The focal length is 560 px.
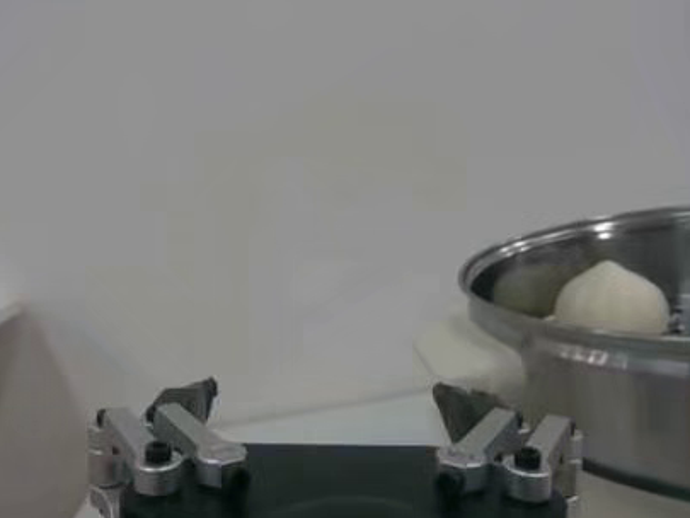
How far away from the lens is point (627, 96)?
25.36 inches

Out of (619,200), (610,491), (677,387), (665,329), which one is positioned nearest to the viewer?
(677,387)

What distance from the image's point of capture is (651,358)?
244 mm

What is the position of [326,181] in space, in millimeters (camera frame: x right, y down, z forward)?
(-23, -90, 650)

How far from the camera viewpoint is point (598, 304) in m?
0.426

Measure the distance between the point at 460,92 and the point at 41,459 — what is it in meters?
0.693

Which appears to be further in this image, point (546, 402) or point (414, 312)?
point (414, 312)

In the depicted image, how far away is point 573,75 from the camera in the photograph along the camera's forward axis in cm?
63.8

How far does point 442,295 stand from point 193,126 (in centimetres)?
35.3

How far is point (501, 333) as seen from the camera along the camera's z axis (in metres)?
0.312

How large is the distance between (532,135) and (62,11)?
0.543 metres

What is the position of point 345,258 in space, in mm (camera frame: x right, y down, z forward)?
(-1, -1, 670)

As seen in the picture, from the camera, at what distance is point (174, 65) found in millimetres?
612

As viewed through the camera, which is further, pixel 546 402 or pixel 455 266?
pixel 455 266

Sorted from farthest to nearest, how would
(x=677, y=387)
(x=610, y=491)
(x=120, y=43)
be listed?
1. (x=120, y=43)
2. (x=610, y=491)
3. (x=677, y=387)

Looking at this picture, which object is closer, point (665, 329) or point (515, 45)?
point (665, 329)

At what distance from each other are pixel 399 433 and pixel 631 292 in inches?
11.88

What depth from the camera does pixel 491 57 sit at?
63.0cm

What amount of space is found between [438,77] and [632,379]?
45.8 cm

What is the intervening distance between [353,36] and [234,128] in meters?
0.167

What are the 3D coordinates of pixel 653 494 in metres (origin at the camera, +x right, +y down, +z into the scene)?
(0.138, 0.106, 0.261)

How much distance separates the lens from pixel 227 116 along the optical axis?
0.627 metres

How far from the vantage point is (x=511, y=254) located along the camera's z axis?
0.451 m
